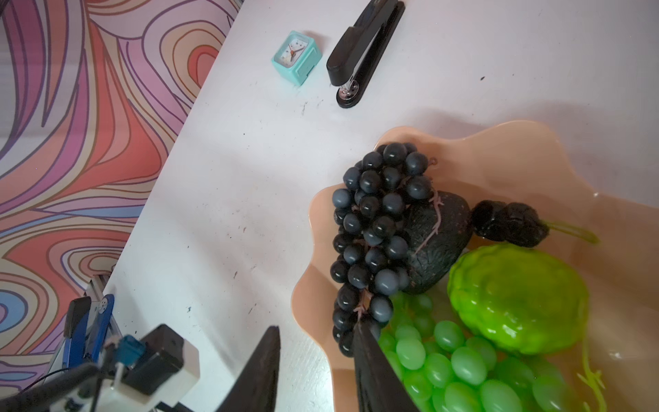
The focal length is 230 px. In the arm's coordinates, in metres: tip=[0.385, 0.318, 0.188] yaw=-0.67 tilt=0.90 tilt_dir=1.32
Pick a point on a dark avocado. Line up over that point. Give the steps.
Dark avocado: at (429, 265)
Spot straight below the gripper: (371, 314)
Error right in the image ≈ 0.042 m
Error up in the image ≈ 0.034 m
Image right, in the arm's axes = (cos(yaw), sin(yaw)) = (cos(-0.67), sin(-0.67)) = (0.784, -0.621)
Image up, in the arm's axes = (-sin(yaw), cos(yaw)) = (0.621, 0.784)
Move = error right × image right + error up × image up = 0.042 × (0.784, -0.621) + 0.034 × (0.621, 0.784) = (0.054, 0.001) m
Goal = tip + move = (0.385, 0.318) + (0.054, 0.001) = (0.439, 0.319) m
Distance to move = √(0.054² + 0.001²) = 0.054 m
Lined up before moving (within 0.02 m)? 0.054 ≥ 0.02, so no
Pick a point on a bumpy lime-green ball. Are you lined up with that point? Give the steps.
Bumpy lime-green ball: at (518, 295)
Spot straight below the gripper: (371, 314)
Error right in the image ≈ 0.089 m
Error up in the image ≈ 0.013 m
Image right, in the arm's axes = (cos(yaw), sin(yaw)) = (cos(-0.67), sin(-0.67)) = (0.784, -0.621)
Image up, in the arm's axes = (-sin(yaw), cos(yaw)) = (0.621, 0.784)
Move = error right × image right + error up × image up = 0.089 × (0.784, -0.621) + 0.013 × (0.621, 0.784) = (0.078, -0.045) m
Goal = tip + move = (0.385, 0.318) + (0.078, -0.045) = (0.463, 0.273) m
Distance to move = √(0.078² + (-0.045)²) = 0.090 m
Lined up (within 0.02 m)? 0.090 ≥ 0.02, so no
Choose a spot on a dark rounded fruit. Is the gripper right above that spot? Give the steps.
Dark rounded fruit: at (369, 181)
Spot straight below the gripper: (371, 314)
Error right in the image ≈ 0.009 m
Error up in the image ≈ 0.093 m
Image right, in the arm's axes = (cos(yaw), sin(yaw)) = (cos(-0.67), sin(-0.67)) = (0.784, -0.621)
Image up, in the arm's axes = (-sin(yaw), cos(yaw)) = (0.621, 0.784)
Move = error right × image right + error up × image up = 0.009 × (0.784, -0.621) + 0.093 × (0.621, 0.784) = (0.065, 0.067) m
Goal = tip + move = (0.385, 0.318) + (0.065, 0.067) = (0.450, 0.385) m
Distance to move = √(0.065² + 0.067²) = 0.093 m
Lined up (within 0.02 m)? 0.093 ≥ 0.02, so no
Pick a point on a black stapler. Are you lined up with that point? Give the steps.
Black stapler: at (353, 60)
Spot straight below the gripper: (371, 314)
Error right in the image ≈ -0.007 m
Error up in the image ≈ 0.263 m
Image right, in the arm's axes = (cos(yaw), sin(yaw)) = (cos(-0.67), sin(-0.67)) = (0.784, -0.621)
Image up, in the arm's axes = (-sin(yaw), cos(yaw)) = (0.621, 0.784)
Move = error right × image right + error up × image up = -0.007 × (0.784, -0.621) + 0.263 × (0.621, 0.784) = (0.158, 0.211) m
Goal = tip + move = (0.385, 0.318) + (0.158, 0.211) = (0.543, 0.529) m
Distance to move = √(0.158² + 0.211²) = 0.264 m
Lined up (within 0.02 m)? 0.264 ≥ 0.02, so no
